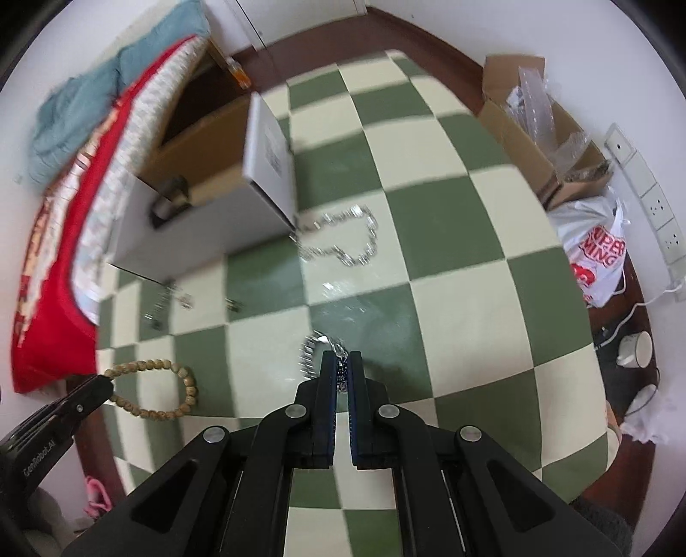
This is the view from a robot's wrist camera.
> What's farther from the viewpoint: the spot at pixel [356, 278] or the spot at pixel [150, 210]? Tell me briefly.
That's the spot at pixel [150, 210].
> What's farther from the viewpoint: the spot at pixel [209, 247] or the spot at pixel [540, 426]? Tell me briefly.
That's the spot at pixel [209, 247].
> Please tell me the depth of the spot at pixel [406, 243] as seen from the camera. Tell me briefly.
It's about 7.3in away.
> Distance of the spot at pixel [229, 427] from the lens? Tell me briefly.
It's 7.3in away.
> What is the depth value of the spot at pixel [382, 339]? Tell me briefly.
6.9in.
